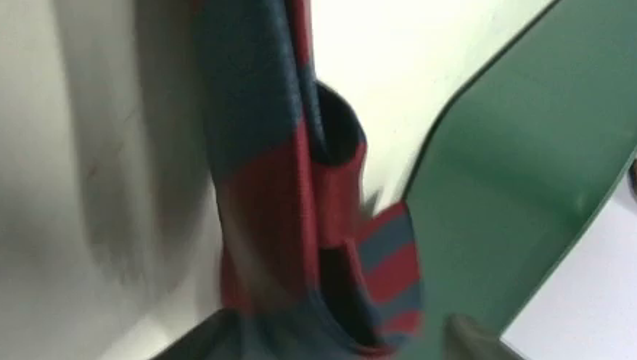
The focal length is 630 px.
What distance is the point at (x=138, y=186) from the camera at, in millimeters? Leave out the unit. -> 121
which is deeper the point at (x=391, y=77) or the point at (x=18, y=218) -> point at (x=391, y=77)
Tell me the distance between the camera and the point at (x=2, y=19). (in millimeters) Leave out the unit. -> 77
